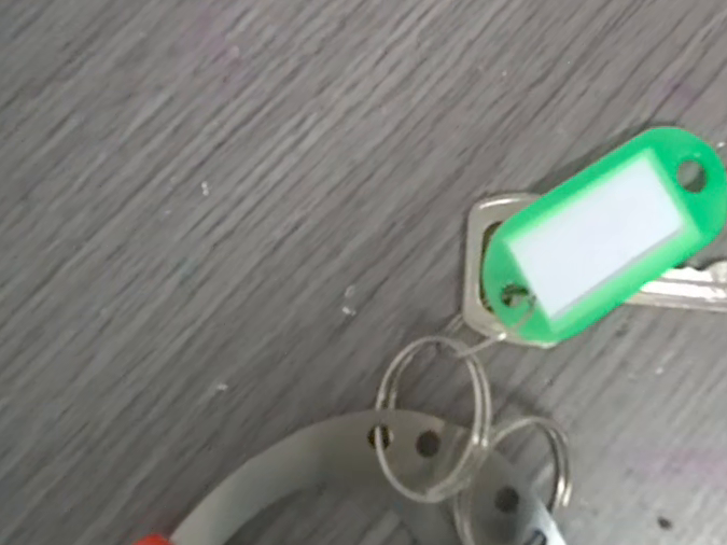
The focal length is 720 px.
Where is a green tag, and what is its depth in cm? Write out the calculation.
Pixel: (637, 212)
Endpoints: (493, 310), (717, 158)
Apparent size = sqrt((717 - 493)^2 + (310 - 158)^2) = 271 px
Real size ≈ 4.9 cm
Distance = focal length * real size / apparent size = 720 * 4.9 / 271 = 13.0 cm
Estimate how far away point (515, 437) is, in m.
0.126
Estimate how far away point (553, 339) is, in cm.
12.4
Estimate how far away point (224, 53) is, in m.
0.129
